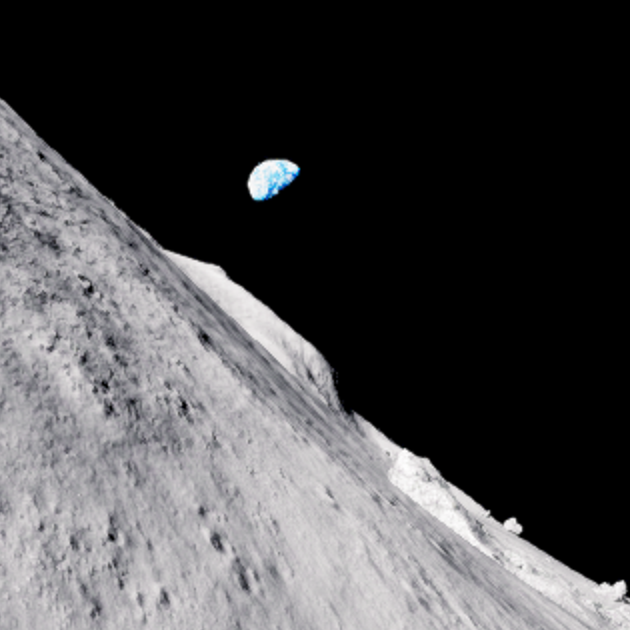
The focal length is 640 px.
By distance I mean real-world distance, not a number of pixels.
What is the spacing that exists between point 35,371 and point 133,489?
4055mm

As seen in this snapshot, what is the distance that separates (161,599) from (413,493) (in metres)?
63.3

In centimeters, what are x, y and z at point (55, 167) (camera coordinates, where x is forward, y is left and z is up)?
(6329, 2751, 1560)

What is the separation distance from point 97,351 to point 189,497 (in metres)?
6.64

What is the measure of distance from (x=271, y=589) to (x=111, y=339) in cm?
1117

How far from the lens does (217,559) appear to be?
592 inches

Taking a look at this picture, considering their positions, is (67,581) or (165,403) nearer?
(67,581)

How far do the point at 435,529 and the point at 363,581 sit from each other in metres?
21.6

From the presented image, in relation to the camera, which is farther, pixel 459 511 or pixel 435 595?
pixel 459 511

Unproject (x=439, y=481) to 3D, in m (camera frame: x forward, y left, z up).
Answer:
(76.79, -13.26, -18.74)

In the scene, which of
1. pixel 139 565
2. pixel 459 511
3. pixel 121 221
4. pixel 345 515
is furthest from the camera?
pixel 121 221

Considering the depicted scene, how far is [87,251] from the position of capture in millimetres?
34426

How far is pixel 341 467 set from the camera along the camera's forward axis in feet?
120

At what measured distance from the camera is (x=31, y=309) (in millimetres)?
18913

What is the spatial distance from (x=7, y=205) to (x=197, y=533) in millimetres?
19910

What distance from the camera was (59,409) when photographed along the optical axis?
1498 centimetres

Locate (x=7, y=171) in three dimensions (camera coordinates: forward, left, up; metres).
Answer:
(35.40, 18.43, 8.60)

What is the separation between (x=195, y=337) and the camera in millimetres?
39083

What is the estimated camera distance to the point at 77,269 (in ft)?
92.8

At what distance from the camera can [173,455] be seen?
1816 centimetres

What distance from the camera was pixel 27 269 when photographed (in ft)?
72.1

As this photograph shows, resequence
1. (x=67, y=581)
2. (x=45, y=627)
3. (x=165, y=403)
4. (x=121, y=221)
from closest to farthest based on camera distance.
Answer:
(x=45, y=627) → (x=67, y=581) → (x=165, y=403) → (x=121, y=221)

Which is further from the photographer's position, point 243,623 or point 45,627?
point 243,623
